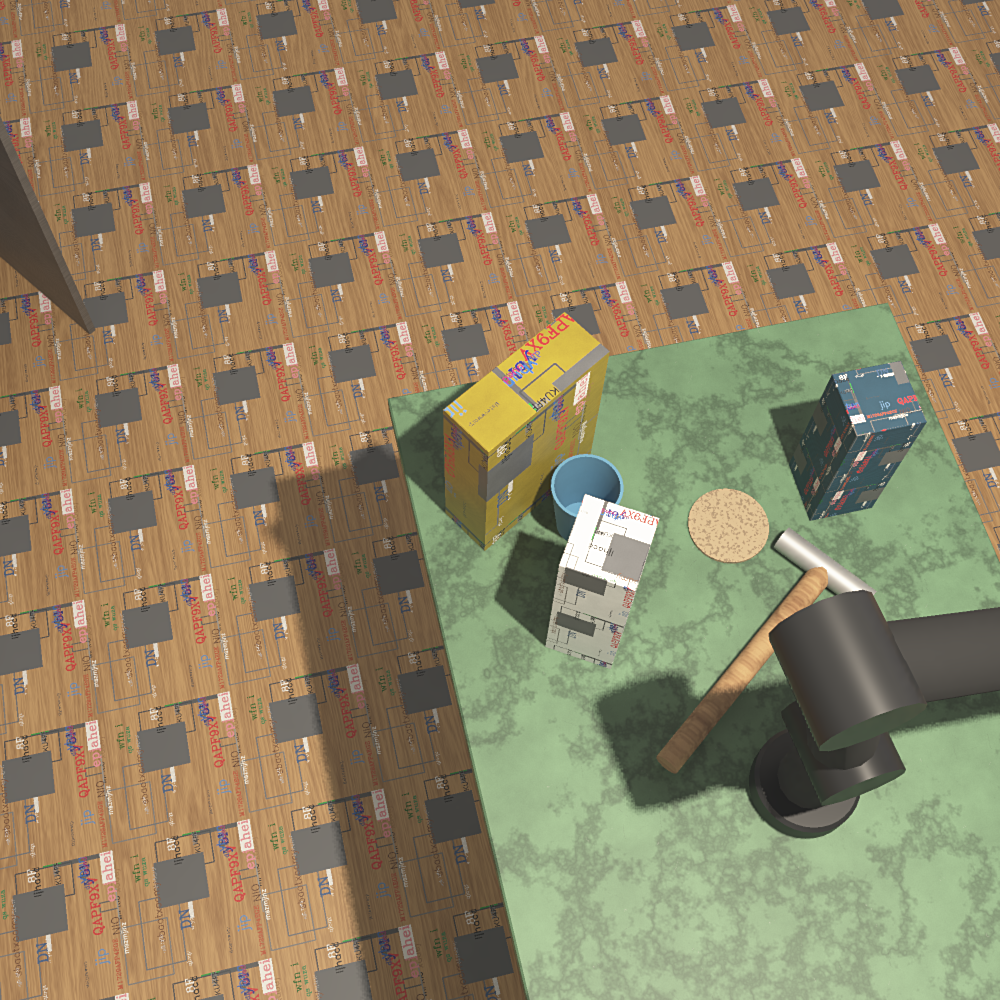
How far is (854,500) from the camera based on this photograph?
141.0 cm

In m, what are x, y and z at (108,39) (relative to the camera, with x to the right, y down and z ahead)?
(-0.804, -0.945, 2.755)

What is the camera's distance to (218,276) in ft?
8.228

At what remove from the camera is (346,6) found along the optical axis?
9.225 ft

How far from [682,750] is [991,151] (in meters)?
1.863

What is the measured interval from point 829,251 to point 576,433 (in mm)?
1394

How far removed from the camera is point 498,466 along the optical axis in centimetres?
125.4

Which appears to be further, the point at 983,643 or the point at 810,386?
the point at 810,386

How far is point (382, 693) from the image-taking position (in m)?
2.165

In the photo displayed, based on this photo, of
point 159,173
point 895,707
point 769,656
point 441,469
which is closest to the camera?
point 895,707

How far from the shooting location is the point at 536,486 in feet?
4.537

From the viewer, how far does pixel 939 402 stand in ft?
7.972

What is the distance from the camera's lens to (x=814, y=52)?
279.0cm

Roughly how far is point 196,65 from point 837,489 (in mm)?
1881

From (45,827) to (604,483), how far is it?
1.171 metres

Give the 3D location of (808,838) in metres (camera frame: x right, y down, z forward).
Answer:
(0.295, 0.324, 1.283)

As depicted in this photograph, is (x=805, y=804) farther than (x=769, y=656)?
No
